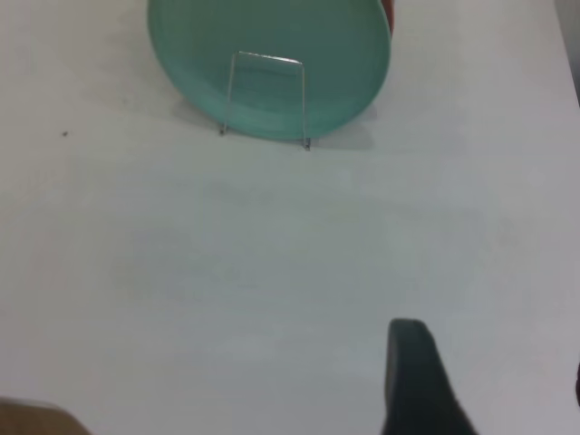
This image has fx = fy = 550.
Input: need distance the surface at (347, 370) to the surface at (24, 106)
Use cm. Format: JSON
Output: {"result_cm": 39.6}
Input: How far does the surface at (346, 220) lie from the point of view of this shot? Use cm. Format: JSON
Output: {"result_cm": 49.9}
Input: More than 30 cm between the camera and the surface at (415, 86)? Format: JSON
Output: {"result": true}
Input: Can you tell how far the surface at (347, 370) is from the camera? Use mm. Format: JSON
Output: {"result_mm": 428}
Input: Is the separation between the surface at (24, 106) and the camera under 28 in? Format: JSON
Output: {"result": true}
